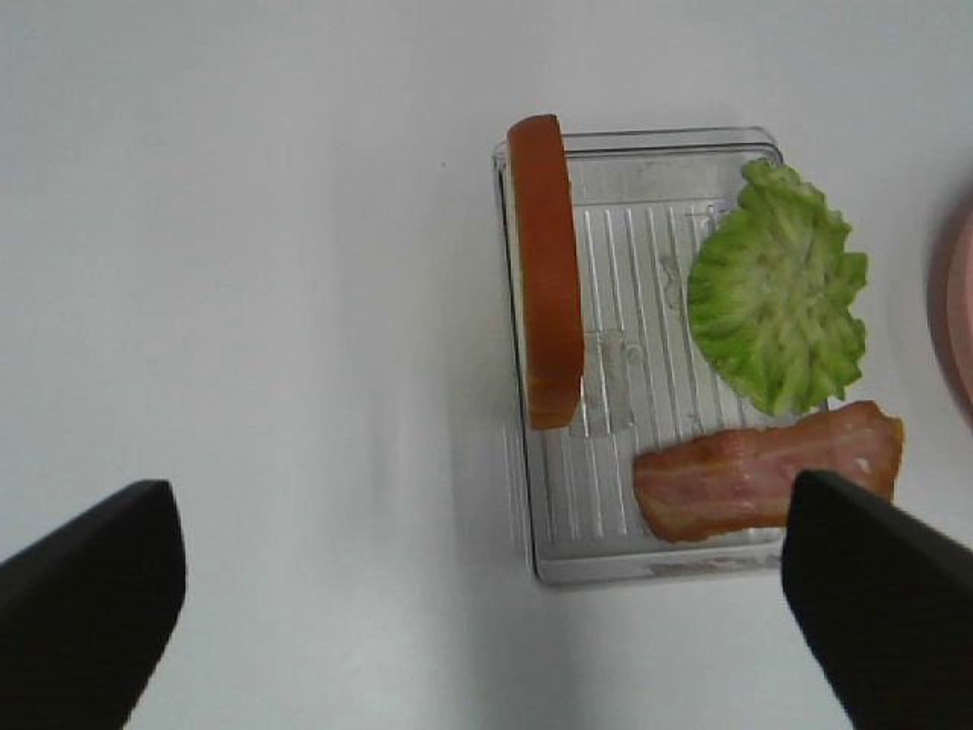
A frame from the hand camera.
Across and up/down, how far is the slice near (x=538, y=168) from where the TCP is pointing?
You'd go 21 millimeters right and 35 millimeters up.

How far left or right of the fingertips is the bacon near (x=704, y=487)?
Approximately 107 millimeters right.

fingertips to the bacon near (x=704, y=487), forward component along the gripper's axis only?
Close to 201 millimeters.

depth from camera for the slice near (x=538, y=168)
Roughly 251 millimeters.

